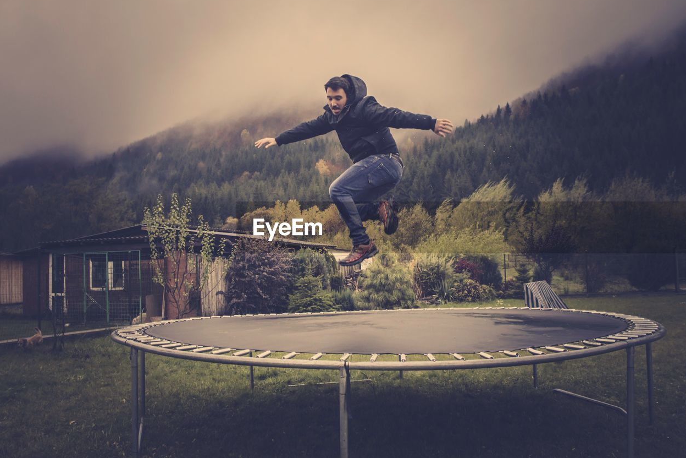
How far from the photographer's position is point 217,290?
30.8 feet

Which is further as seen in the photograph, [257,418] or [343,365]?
[257,418]

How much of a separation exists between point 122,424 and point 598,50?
2356cm

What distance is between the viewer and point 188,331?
3.27m

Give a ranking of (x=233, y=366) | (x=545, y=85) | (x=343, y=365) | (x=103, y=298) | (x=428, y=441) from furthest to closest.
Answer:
(x=545, y=85) > (x=103, y=298) > (x=233, y=366) > (x=428, y=441) > (x=343, y=365)

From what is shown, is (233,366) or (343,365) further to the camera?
(233,366)

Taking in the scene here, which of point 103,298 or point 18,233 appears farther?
point 18,233

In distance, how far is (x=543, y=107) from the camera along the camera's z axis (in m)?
23.2

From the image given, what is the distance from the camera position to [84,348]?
6.24m

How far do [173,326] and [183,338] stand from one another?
2.99 ft

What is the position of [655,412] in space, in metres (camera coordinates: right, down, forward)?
(1.98, 1.16, 3.49)

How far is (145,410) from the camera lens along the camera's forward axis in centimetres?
368

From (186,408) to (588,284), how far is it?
11.2 m

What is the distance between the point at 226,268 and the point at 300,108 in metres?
14.9

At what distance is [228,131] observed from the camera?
26.7 m

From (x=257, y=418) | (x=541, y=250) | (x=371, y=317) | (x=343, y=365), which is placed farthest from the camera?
(x=541, y=250)

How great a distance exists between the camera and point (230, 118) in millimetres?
25783

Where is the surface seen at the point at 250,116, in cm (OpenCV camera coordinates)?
(-448, -547, 2666)

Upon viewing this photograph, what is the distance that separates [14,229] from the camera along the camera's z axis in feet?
80.0

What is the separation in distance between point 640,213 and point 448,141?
9.75m

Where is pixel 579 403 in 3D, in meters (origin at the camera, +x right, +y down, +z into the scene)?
(1.60, 1.19, 3.74)

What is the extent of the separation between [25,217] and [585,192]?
2347 cm

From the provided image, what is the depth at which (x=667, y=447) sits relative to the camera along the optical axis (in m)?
2.86
